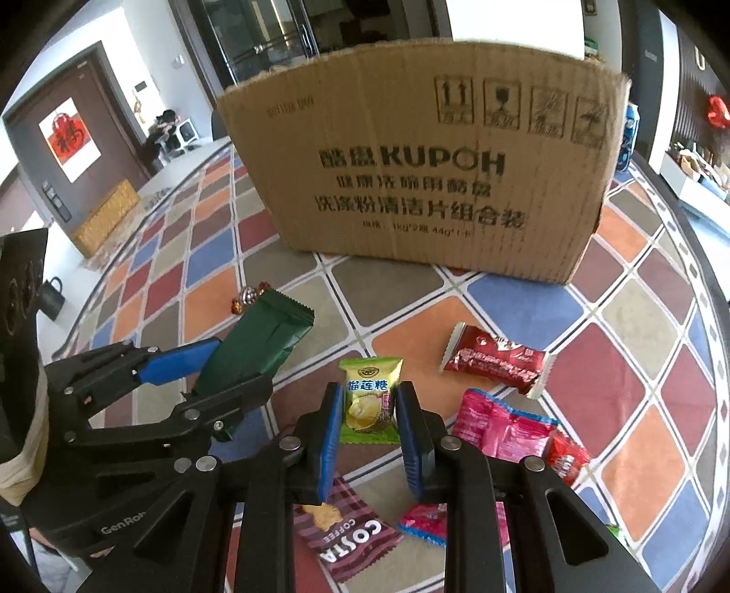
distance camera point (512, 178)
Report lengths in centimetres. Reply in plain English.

In this image, the depth of point (512, 178) is roughly 11.6 cm.

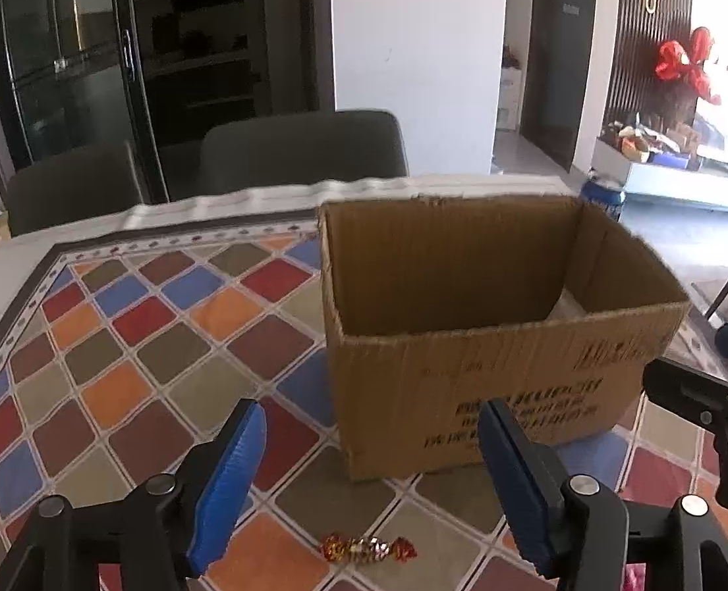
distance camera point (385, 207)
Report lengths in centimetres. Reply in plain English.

In this image, the depth of point (385, 207) is roughly 29.3 cm.

